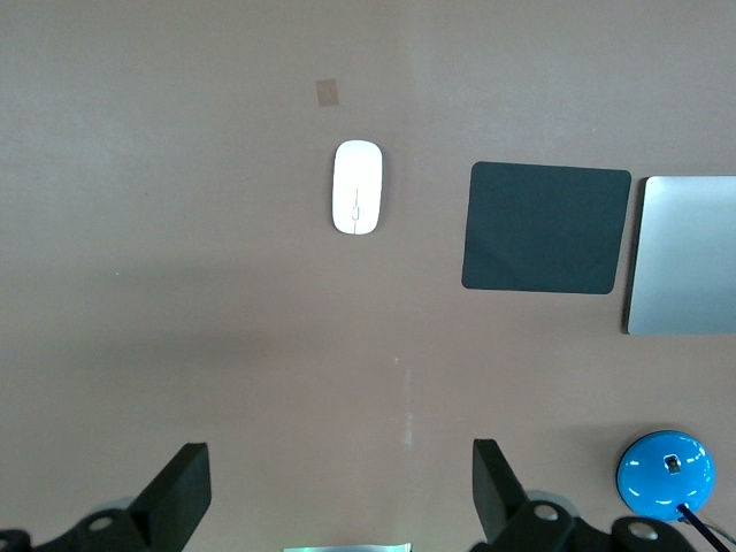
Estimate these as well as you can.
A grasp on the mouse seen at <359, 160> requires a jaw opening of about 57 mm.
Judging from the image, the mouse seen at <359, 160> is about 112 mm long.
